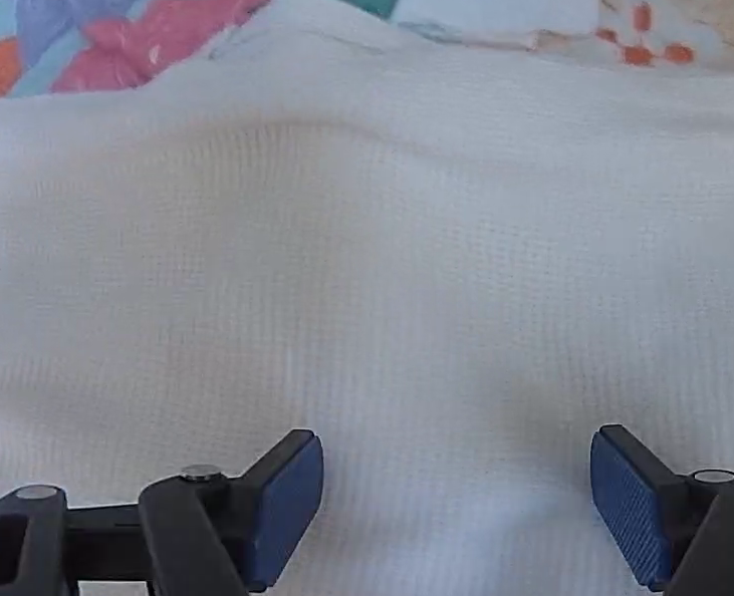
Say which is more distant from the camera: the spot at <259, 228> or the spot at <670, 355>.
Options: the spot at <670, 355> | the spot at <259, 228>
the spot at <259, 228>
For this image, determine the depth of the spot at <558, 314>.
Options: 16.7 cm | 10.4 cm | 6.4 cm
16.7 cm
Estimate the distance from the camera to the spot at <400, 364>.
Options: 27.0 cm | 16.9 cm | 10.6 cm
16.9 cm
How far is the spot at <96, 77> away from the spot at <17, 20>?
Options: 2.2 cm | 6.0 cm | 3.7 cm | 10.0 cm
10.0 cm
